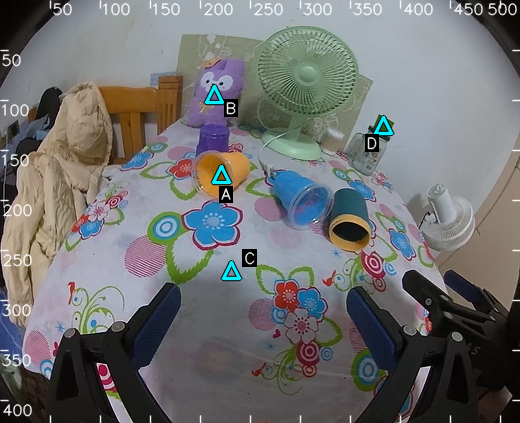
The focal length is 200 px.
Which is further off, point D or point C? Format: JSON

{"estimate": "point D"}

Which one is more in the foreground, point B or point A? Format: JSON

{"estimate": "point A"}

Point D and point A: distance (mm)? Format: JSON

{"estimate_mm": 461}

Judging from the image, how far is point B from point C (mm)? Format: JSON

{"estimate_mm": 451}

